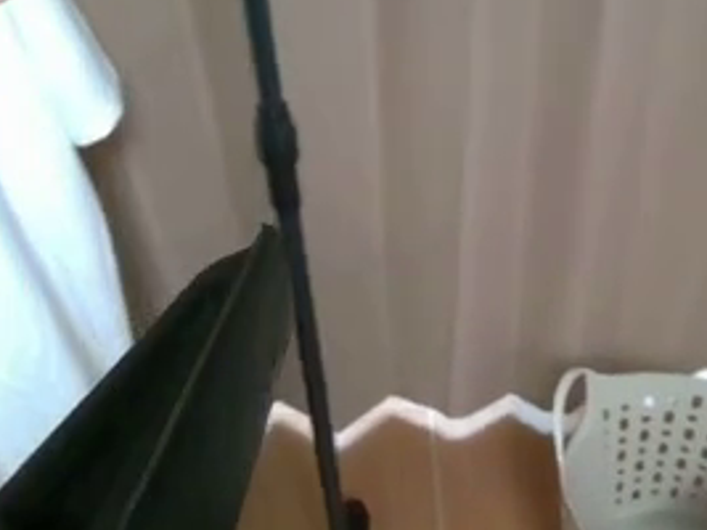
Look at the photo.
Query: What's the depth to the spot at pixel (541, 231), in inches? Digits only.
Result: 54.1
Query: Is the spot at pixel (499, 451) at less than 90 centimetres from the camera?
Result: No
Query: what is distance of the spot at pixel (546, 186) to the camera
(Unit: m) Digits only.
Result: 1.312
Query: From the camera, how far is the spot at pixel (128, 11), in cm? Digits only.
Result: 110.6
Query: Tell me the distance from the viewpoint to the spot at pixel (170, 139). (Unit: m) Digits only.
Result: 1.232
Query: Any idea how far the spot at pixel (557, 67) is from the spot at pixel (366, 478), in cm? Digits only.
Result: 70.0
